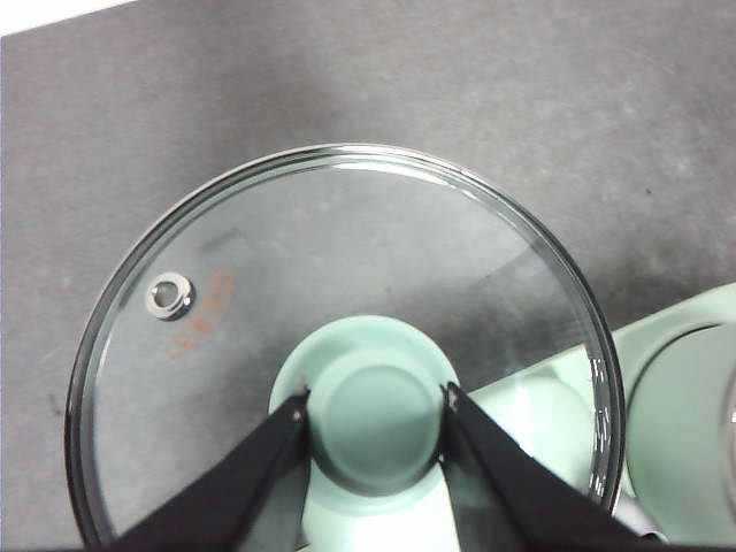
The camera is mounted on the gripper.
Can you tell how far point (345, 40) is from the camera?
0.425 m
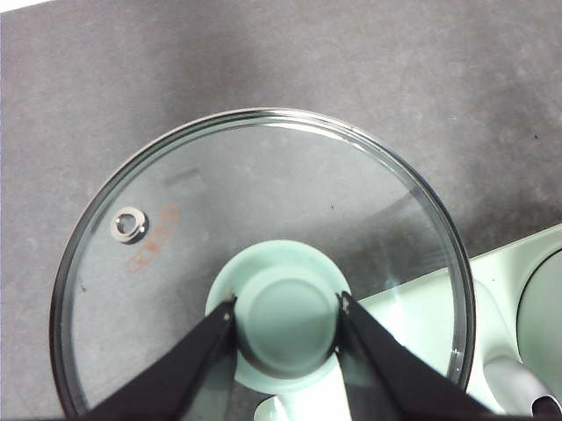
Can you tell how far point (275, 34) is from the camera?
0.411 m
